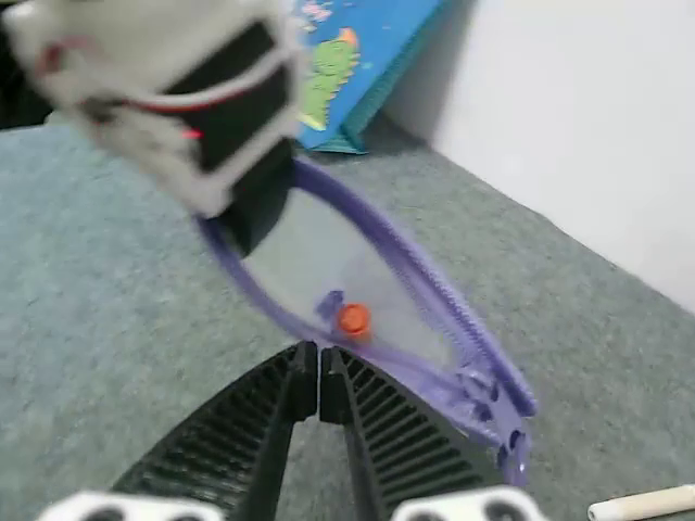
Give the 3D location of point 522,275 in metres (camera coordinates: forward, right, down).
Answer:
(0.443, 0.149, 0.013)

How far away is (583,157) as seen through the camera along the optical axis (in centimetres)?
47.7

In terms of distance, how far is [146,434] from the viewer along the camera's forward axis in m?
0.279

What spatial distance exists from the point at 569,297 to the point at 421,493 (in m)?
0.389

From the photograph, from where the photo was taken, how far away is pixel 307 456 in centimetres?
28.1

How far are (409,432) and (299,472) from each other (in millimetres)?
203

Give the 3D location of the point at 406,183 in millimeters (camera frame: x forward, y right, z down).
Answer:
(542, 54, -86)

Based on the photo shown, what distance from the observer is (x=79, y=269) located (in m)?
0.373

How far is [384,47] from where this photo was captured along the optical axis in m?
0.528

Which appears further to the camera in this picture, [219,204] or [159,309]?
[159,309]

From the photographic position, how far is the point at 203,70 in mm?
109

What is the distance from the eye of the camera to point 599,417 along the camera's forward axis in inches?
13.07

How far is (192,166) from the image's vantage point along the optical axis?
0.118m

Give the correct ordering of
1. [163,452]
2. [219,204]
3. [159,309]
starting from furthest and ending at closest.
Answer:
[159,309], [219,204], [163,452]

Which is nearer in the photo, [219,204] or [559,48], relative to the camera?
[219,204]

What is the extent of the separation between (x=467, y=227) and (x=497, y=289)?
0.296ft

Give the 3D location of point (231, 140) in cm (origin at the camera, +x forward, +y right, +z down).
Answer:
(12.2, -3.2, -3.0)

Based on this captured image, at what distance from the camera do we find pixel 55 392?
0.957ft

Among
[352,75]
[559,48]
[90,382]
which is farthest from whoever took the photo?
[352,75]

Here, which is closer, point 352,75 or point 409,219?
point 409,219

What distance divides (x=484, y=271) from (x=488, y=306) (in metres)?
0.045

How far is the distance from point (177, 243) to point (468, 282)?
25.0 cm

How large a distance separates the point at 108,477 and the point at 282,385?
20.5 centimetres
